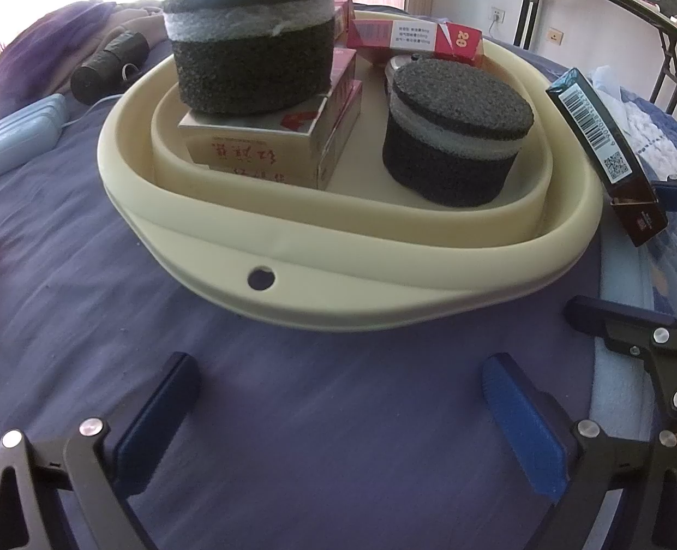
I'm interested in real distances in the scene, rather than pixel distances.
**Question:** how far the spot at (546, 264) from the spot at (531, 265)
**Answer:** 0.7 cm

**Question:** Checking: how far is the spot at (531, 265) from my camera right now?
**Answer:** 9.3 cm

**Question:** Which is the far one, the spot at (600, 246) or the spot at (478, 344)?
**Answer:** the spot at (600, 246)

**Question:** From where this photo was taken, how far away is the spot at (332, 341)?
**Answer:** 13.3 cm

